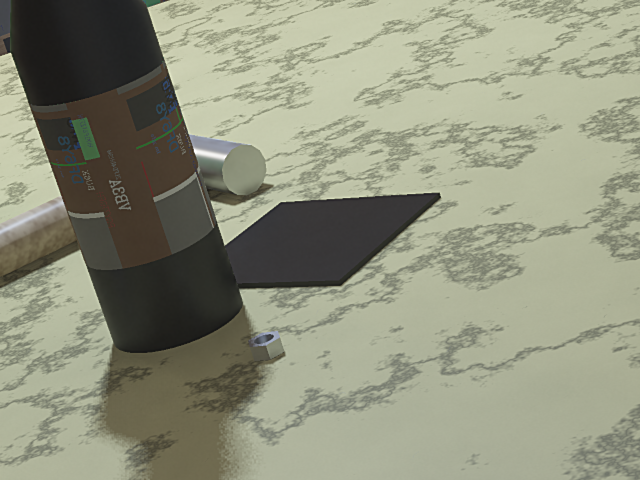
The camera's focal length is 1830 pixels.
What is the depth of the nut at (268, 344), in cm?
76.7
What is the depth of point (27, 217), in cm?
94.2
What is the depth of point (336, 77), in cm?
112.5
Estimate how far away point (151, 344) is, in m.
0.784
